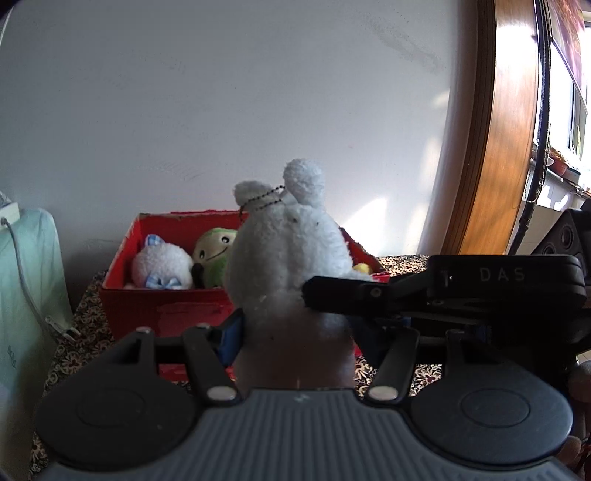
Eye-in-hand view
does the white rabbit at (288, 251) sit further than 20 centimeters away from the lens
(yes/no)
no
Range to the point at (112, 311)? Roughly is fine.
approximately 21 centimeters
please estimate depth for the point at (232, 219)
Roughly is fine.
approximately 41 centimeters
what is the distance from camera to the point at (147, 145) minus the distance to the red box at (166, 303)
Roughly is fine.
approximately 18 centimeters
